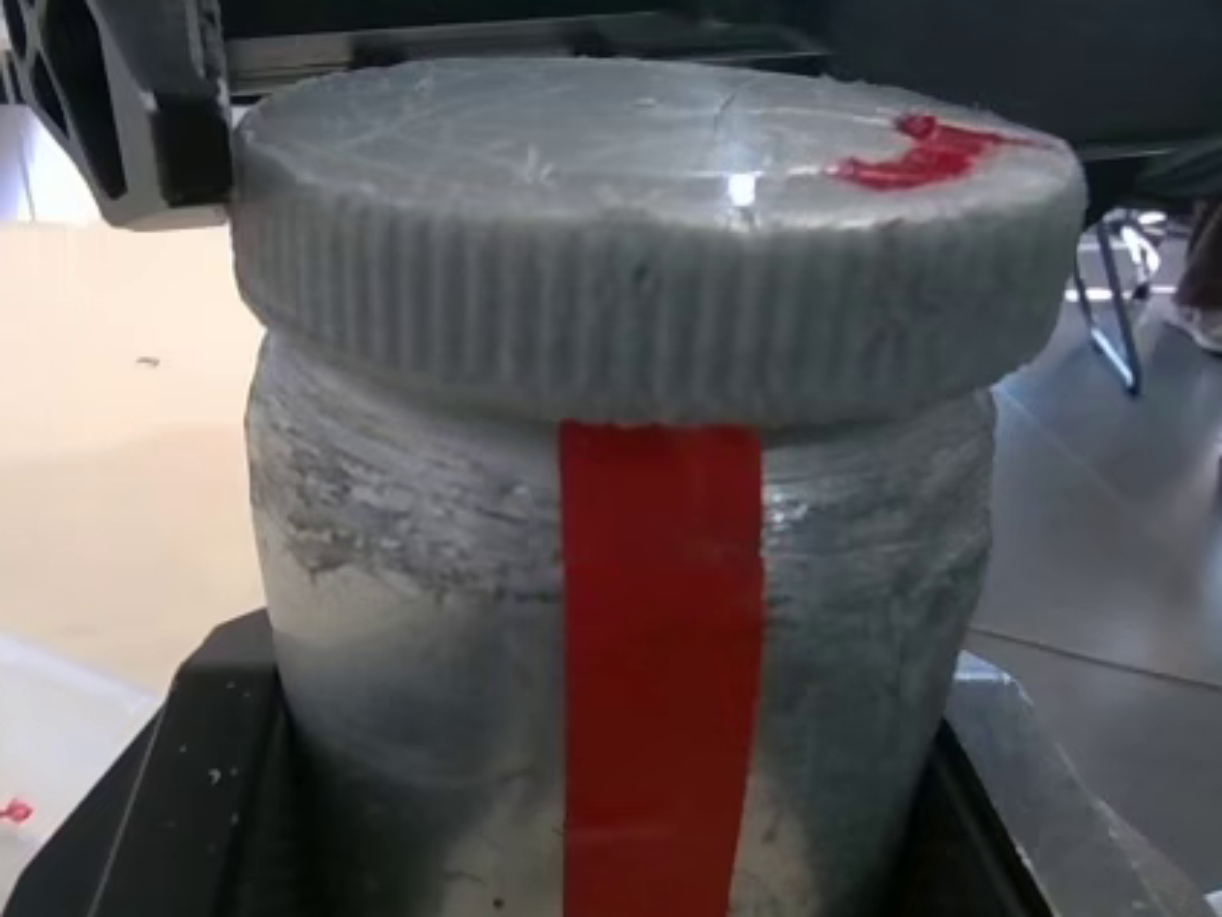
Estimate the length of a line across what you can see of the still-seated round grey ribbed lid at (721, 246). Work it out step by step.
True size: about 4.5 cm
Endpoints: (233, 218), (1067, 267)
Size in the image = sqrt((1067 - 233)^2 + (267 - 218)^2) = 835 px
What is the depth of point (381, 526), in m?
0.06
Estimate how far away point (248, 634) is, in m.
0.08
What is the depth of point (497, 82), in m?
0.07
